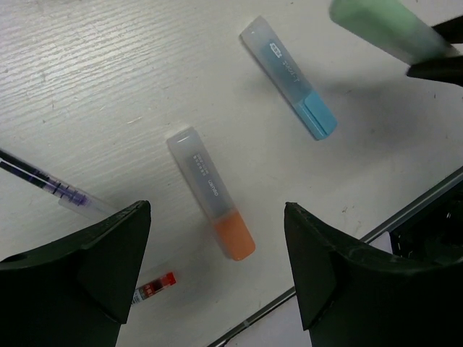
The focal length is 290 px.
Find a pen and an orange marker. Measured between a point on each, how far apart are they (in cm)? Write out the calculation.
Pen: pixel (74, 199), depth ~ 19.4 cm
Orange marker: pixel (187, 147), depth ~ 21.3 cm
Gap across the image ~ 8.3 cm
Depth gap = 21.3 - 19.4 = 1.9 cm
Total distance = sqrt(gap across the image**2 + depth gap**2) = sqrt(8.3**2 + 1.9**2) = 8.5 cm
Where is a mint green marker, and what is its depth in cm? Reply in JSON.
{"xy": [385, 23], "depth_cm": 14.0}
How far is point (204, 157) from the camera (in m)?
0.219
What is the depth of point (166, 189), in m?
0.221
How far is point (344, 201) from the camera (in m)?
0.294
